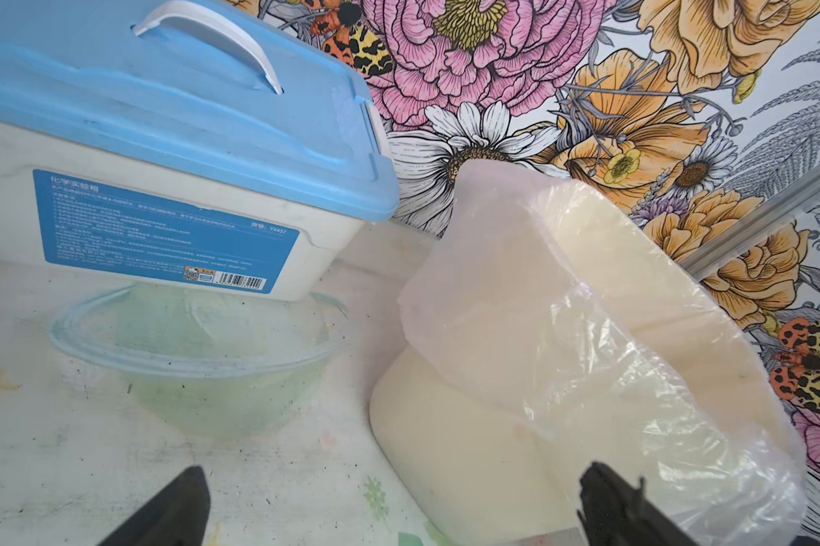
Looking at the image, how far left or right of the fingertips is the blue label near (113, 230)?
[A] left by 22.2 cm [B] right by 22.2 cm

[A] left by 22.2 cm

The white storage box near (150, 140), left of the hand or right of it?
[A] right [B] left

[B] left

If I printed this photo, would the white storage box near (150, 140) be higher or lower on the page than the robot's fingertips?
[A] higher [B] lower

[A] higher

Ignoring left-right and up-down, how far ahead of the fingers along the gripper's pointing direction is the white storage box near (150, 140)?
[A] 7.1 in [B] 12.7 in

[A] 7.1 in

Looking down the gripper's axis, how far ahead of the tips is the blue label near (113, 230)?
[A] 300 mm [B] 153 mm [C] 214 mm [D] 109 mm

[C] 214 mm

